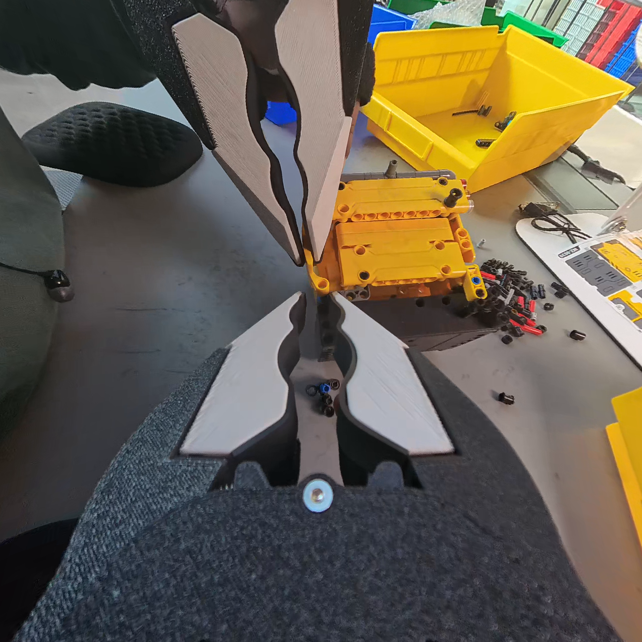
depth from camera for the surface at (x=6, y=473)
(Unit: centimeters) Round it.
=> Approx. 15 cm.
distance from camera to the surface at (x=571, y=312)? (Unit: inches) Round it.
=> Approx. 10 in.
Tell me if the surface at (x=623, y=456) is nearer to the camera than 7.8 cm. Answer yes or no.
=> No.
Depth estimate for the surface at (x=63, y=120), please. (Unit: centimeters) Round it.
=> Approx. 31 cm.
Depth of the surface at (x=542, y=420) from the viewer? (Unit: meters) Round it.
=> Approx. 0.20 m.
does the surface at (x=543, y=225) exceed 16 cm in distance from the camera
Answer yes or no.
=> Yes.
